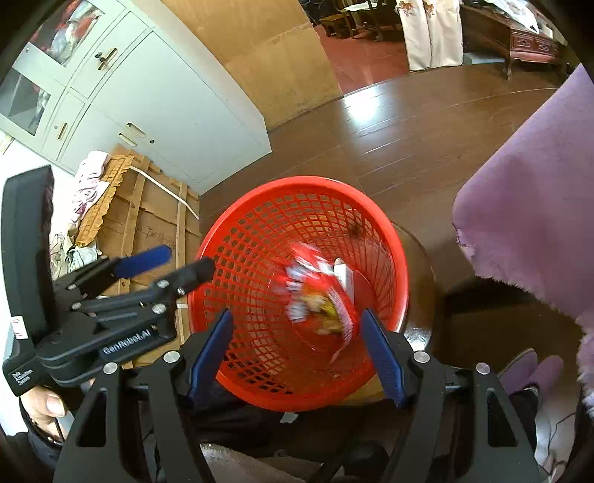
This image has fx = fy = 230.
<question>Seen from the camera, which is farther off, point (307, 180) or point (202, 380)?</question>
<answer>Point (307, 180)</answer>
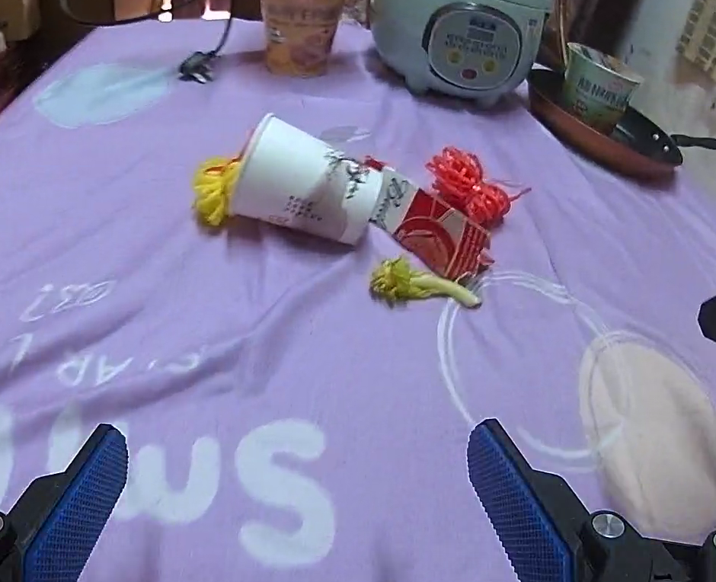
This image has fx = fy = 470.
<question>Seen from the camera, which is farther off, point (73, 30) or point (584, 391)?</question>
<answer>Point (73, 30)</answer>
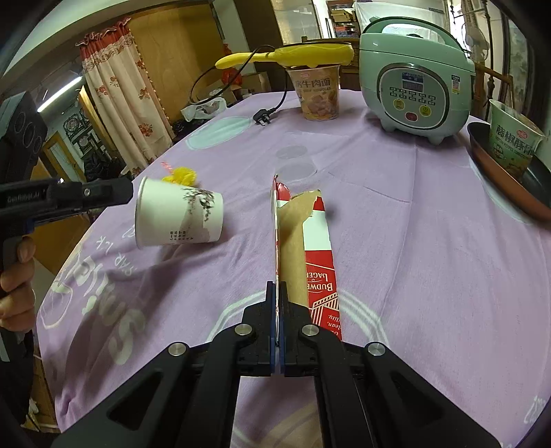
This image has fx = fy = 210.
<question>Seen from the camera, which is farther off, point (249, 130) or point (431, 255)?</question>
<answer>Point (249, 130)</answer>
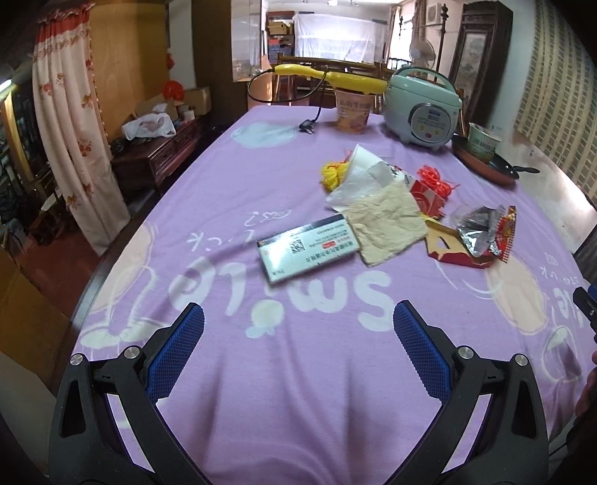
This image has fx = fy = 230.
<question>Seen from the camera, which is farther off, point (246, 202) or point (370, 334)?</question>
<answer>Point (246, 202)</answer>
